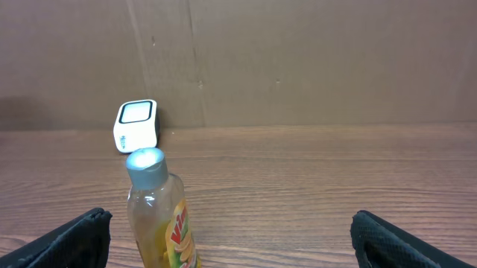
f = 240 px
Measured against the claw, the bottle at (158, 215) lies left.
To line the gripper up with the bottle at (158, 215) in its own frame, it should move 6.6 centimeters left and 7.6 centimeters down.
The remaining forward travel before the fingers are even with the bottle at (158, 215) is 8.3 centimeters.
